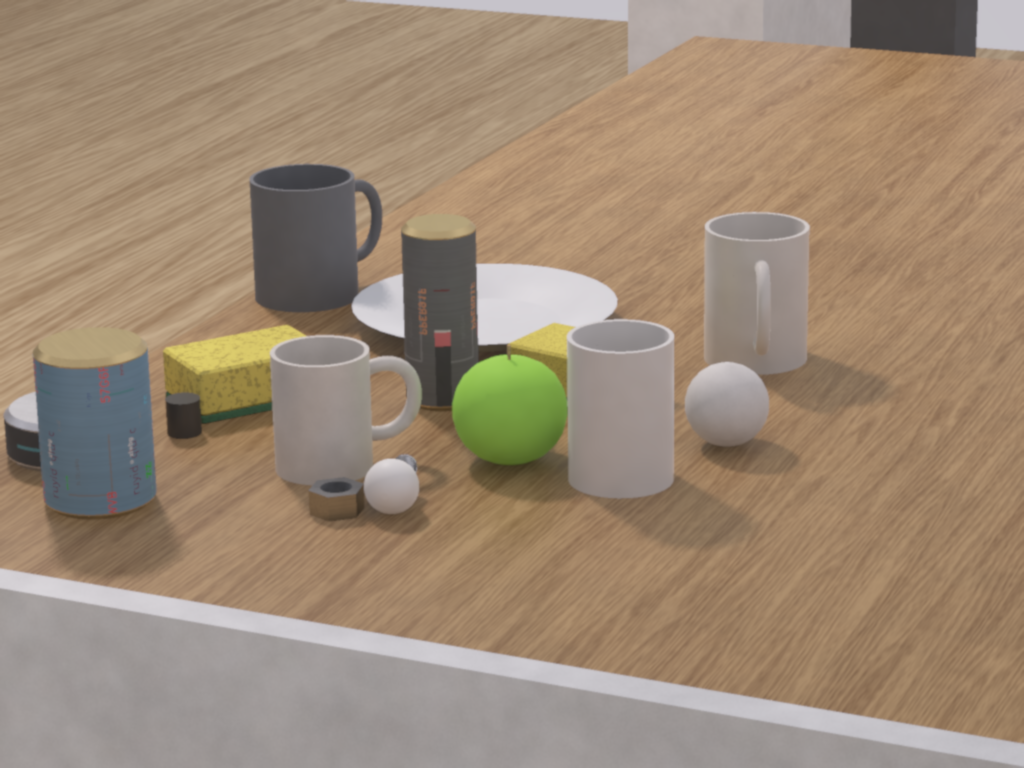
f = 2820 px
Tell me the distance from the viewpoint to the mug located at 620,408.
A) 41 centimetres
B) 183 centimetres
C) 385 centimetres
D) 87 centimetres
B
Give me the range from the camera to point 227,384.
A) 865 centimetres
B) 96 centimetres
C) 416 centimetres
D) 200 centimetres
D
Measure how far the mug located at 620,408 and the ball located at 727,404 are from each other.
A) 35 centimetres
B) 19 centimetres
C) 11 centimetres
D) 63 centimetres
C
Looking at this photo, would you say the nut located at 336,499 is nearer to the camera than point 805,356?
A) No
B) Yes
B
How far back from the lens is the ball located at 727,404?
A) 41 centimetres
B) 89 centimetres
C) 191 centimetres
C
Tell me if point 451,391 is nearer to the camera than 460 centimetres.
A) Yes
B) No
A
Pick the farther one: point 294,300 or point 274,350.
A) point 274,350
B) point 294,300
B
